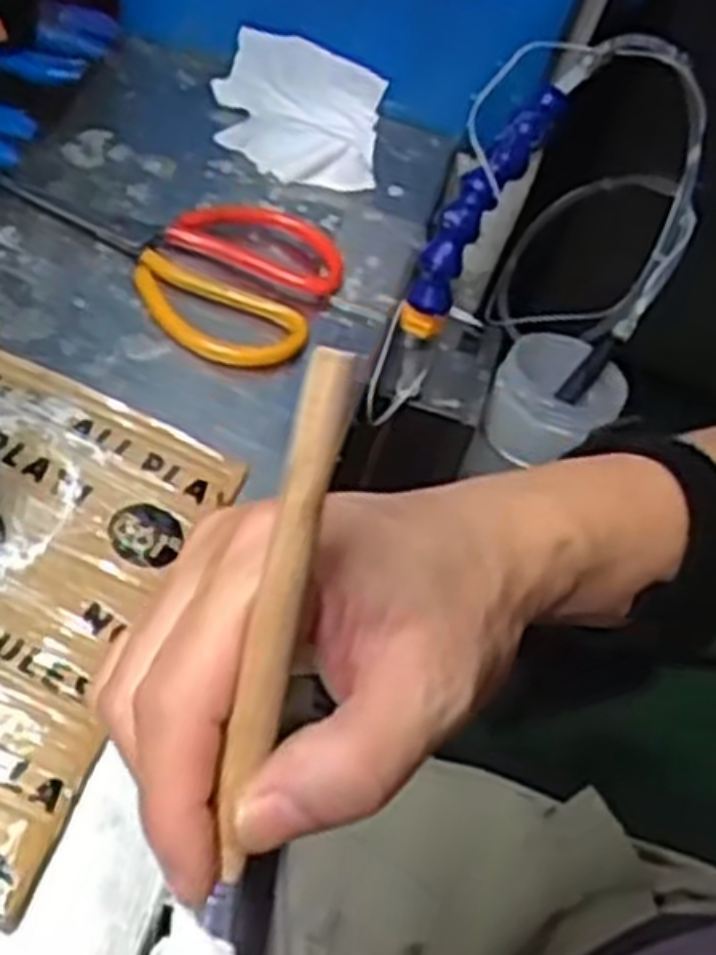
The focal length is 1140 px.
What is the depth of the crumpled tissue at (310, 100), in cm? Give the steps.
Edges: (211, 84), (379, 117)
True span: about 10.9 cm
Apparent span = sqrt((379 - 211)^2 + (117 - 84)^2) = 171 px
Depth = focal length * true span / apparent span = 1140 * 10.9 / 171 = 72.7 cm
